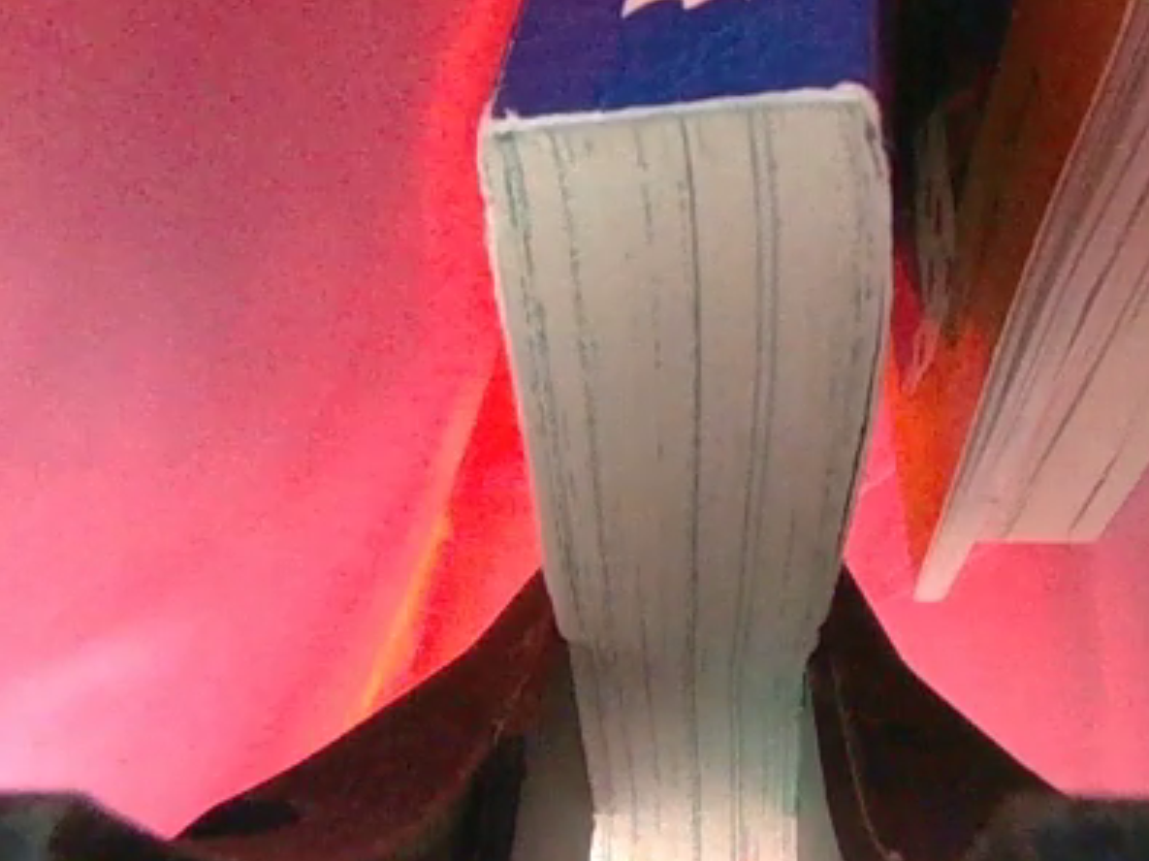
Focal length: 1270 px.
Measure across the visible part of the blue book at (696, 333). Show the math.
True span ≈ 2.7 cm
Edges: (508, 335), (886, 332)
Apparent span = sqrt((886 - 508)^2 + (335 - 332)^2) = 378 px
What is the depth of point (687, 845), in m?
0.136
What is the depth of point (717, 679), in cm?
11.8
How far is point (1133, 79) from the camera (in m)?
0.114
